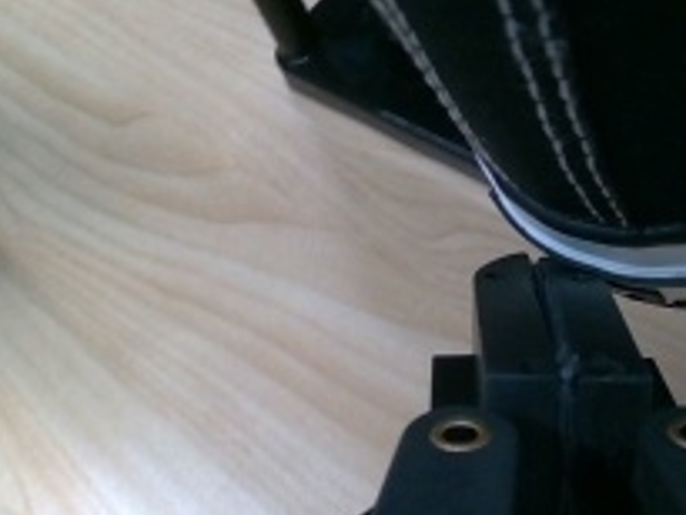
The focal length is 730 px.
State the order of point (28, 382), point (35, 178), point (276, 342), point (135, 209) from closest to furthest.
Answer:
point (276, 342)
point (28, 382)
point (135, 209)
point (35, 178)

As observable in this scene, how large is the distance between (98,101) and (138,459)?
166mm

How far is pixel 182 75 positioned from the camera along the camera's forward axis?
1.081 ft

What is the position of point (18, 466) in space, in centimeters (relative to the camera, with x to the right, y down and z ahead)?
(-10.5, 6.9, 26.3)

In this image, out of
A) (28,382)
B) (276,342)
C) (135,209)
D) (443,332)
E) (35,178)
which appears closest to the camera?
(443,332)

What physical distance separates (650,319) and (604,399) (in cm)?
14.6

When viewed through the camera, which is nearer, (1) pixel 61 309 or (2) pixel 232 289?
(2) pixel 232 289

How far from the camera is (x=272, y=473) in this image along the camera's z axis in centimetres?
22.8

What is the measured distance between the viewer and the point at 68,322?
0.285 metres

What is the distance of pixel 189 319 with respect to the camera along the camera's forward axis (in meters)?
0.267

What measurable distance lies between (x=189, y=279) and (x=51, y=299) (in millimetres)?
56

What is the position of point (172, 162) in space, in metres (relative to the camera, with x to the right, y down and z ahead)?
(-0.066, -0.038, 0.306)

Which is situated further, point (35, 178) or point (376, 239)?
point (35, 178)

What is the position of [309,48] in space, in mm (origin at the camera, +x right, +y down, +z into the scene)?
(-12, -81, 288)

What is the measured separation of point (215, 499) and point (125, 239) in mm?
112

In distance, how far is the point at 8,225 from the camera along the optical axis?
320mm

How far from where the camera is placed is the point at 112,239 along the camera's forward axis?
29.7 centimetres

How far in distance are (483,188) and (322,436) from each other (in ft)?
0.321

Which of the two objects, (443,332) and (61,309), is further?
(61,309)

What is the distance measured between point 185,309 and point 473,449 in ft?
0.690

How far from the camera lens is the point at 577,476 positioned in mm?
77

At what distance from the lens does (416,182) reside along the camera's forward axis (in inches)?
10.24

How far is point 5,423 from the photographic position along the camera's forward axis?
0.273 metres
